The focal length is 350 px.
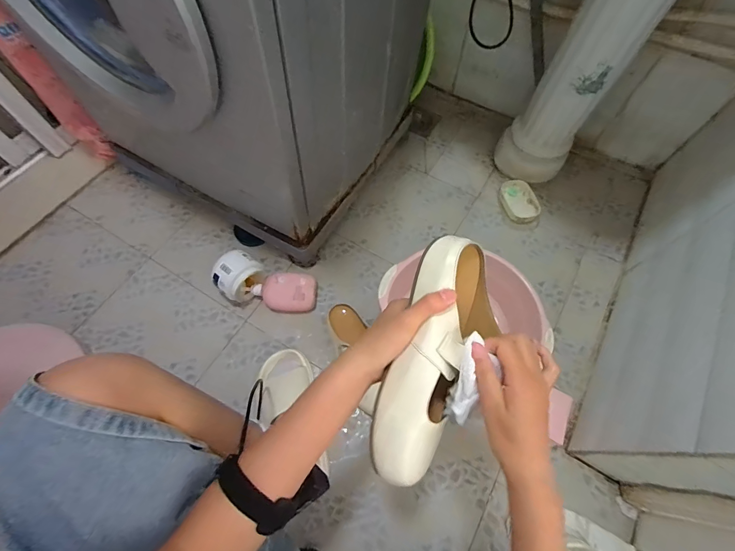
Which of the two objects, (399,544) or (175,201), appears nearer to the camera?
(399,544)

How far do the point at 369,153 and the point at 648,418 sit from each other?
726 mm

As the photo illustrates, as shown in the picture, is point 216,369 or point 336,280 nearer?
point 216,369

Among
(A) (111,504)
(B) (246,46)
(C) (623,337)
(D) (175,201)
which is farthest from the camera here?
(D) (175,201)

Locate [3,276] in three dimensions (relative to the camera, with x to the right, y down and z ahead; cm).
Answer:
(-83.3, 0.3, 81.2)

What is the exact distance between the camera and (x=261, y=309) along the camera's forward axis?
2.640 ft

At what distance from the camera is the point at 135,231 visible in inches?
34.71

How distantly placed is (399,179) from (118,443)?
0.858 meters

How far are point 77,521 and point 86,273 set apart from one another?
2.431 ft

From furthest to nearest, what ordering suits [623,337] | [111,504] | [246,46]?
[623,337], [246,46], [111,504]

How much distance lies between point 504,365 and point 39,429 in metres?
0.374

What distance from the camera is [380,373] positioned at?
0.352 meters

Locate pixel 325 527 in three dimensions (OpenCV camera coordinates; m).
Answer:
(-0.075, 0.452, 0.636)

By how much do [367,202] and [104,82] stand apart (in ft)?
1.935

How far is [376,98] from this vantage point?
28.36 inches

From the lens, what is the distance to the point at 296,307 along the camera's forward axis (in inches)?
31.68

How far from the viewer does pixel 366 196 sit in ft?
3.178

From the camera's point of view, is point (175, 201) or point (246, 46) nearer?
point (246, 46)

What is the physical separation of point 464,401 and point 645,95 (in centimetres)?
101.7

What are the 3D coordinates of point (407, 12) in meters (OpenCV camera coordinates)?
(0.073, -0.480, 0.648)

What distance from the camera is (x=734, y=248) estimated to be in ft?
1.807

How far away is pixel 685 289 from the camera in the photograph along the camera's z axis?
0.615m

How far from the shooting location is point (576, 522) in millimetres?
651
